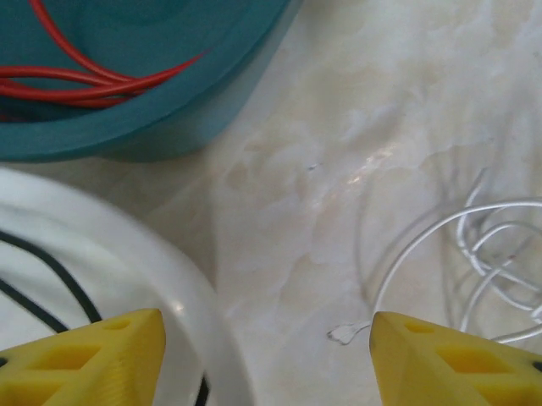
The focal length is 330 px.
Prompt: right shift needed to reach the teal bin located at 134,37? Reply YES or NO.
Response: NO

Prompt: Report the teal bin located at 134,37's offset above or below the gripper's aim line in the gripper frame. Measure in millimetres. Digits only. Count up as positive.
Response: 74

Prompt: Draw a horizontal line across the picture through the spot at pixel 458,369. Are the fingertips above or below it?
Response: above

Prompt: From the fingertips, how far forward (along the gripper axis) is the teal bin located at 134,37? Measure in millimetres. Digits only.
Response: 63

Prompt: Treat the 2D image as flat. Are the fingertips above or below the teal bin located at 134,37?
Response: below

